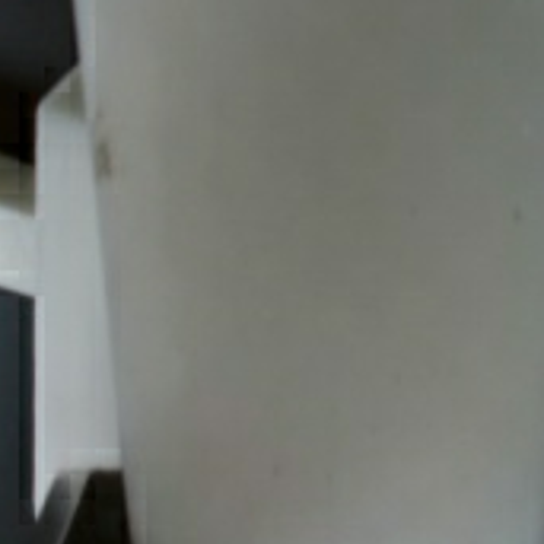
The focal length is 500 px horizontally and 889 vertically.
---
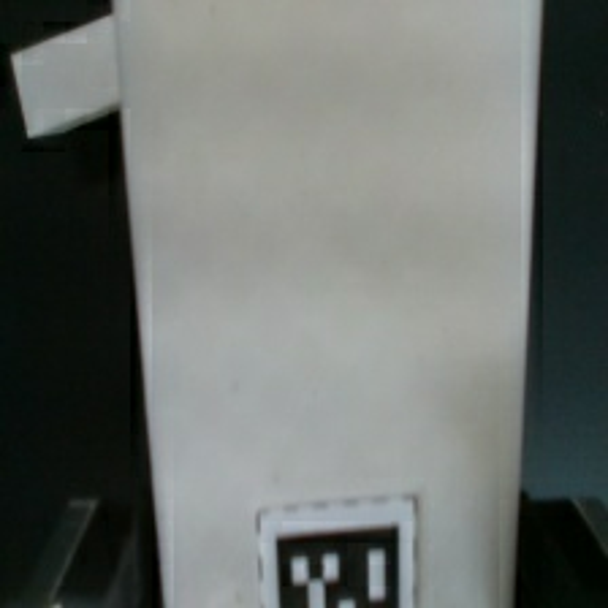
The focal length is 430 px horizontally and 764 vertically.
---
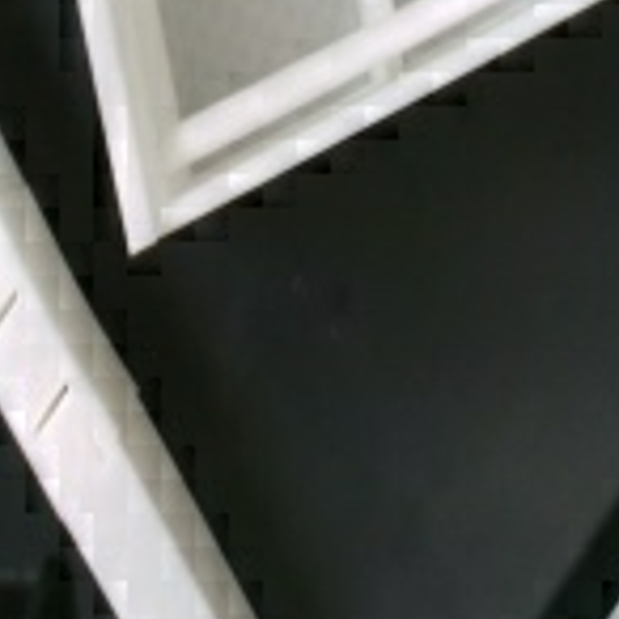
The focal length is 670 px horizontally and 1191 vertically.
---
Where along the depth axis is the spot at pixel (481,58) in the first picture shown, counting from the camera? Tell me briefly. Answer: Close to 5.8 cm.
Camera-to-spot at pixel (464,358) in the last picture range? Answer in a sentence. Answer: The spot at pixel (464,358) in the last picture sits about 23.4 cm away.
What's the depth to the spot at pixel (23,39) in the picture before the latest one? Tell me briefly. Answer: Around 21.2 cm.
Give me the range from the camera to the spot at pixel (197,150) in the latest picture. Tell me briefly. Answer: 17.0 cm, roughly.
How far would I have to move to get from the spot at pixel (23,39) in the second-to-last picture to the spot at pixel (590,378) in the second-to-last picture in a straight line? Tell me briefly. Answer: Looks like 31.6 cm.
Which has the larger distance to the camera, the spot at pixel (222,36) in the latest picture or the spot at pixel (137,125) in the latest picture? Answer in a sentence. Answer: The spot at pixel (222,36) in the latest picture is the farther one.
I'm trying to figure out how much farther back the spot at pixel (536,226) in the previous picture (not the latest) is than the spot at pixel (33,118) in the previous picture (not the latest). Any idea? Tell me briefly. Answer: by 4.1 cm
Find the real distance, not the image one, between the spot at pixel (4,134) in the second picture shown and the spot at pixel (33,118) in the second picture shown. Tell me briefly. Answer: Looks like 4.7 cm.
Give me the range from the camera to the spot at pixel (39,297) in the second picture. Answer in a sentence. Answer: The camera is 23.1 cm from the spot at pixel (39,297) in the second picture.
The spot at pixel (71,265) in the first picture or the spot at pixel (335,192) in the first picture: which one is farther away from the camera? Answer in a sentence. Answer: I'd go with the spot at pixel (71,265) in the first picture.
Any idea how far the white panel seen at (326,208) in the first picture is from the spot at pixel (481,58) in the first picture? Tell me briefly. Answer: Close to 2.1 cm.
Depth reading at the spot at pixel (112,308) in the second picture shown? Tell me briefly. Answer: 23.2 cm or so.
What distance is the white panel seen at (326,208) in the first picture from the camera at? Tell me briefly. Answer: Looks like 6.3 cm.
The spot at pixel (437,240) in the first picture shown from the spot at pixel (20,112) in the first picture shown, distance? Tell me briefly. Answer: Looks like 21.6 cm.
